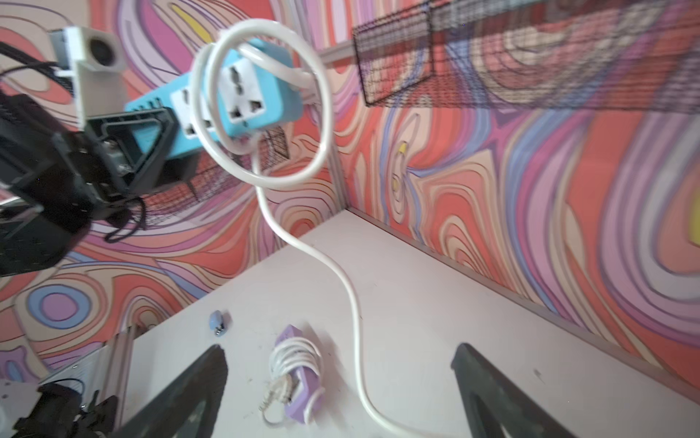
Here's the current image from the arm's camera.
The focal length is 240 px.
The gripper should point straight at the purple power strip at x=307, y=377. How far must it move in each in-plane direction? [inches] Reply in plain English. 1.9 inches left and 11.3 inches down to line up with the purple power strip at x=307, y=377.
lateral/vertical alignment correction for the blue power strip at x=259, y=101
[inches] Answer in a sentence. Move 2.3 inches left and 3.1 inches up.
How far does the arm still need to advance before the fingertips are even with the purple power strip at x=307, y=377? [inches] Tell me briefly. Around 6.8 inches to go.
How much approach distance remains between the fingertips and the blue power strip at x=259, y=101? [inches] Tell me briefly. 5.1 inches ahead.
